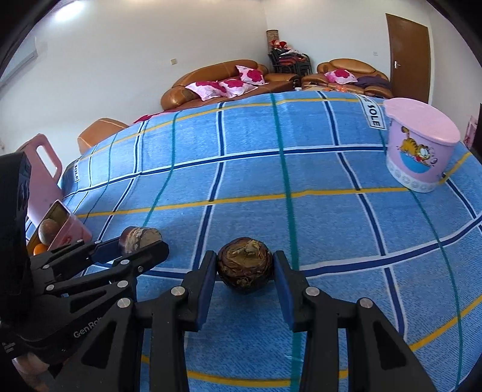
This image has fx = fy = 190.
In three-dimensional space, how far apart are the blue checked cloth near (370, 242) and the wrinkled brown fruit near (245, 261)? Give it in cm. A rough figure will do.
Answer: 11 cm
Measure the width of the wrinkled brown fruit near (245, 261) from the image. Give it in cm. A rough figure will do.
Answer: 4 cm
